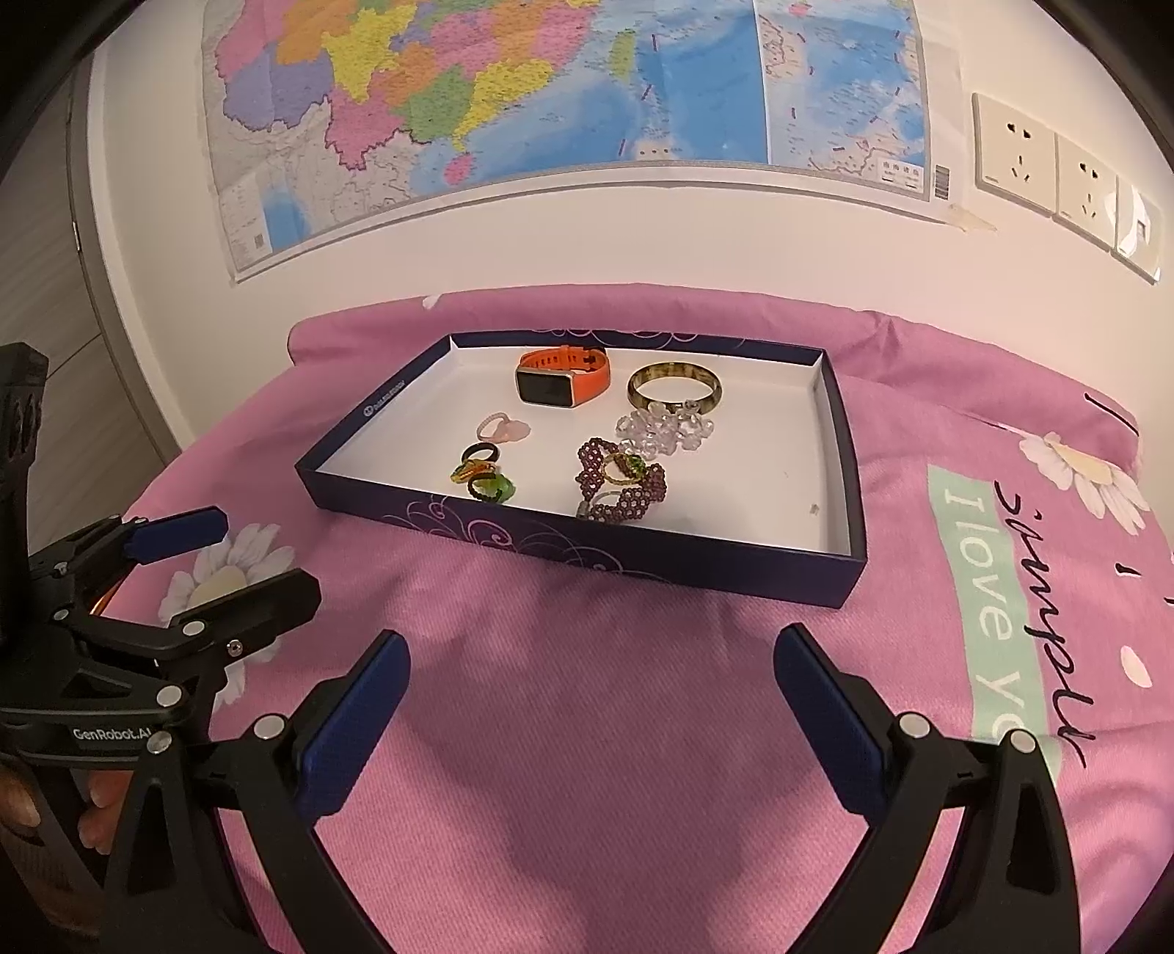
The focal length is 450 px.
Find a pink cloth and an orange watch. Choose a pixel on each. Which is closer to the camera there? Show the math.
Pink cloth: at (593, 770), depth ≈ 13.1 cm
Orange watch: at (564, 376), depth ≈ 27.5 cm
Compare the depths: 13.1 < 27.5
Closer: pink cloth
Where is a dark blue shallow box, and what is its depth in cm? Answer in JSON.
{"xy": [760, 511], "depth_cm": 20.5}
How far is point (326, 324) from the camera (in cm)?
48.1
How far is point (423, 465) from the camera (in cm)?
26.3
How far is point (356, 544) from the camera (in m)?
0.221
